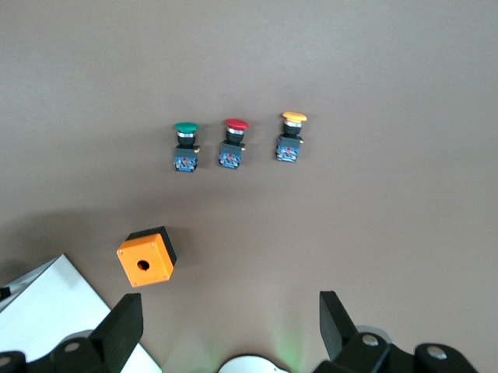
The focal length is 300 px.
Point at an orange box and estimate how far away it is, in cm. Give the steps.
Pixel: (148, 256)
Endpoints: (137, 232), (157, 282)
Apparent span = √((157 - 137)² + (282 - 232)²) = 54 px
Physical span ≈ 10.0 cm
Distance = focal length · physical span / apparent span = 300 · 10.0 / 54 = 55.6 cm
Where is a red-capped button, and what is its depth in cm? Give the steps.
Pixel: (237, 124)
Endpoints: (227, 124), (248, 124)
Apparent span = 248 - 227 = 21 px
Physical span ≈ 3.4 cm
Distance = focal length · physical span / apparent span = 300 · 3.4 / 21 = 48.6 cm
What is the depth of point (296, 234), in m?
0.573
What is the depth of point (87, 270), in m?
0.596
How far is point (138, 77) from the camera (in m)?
0.479
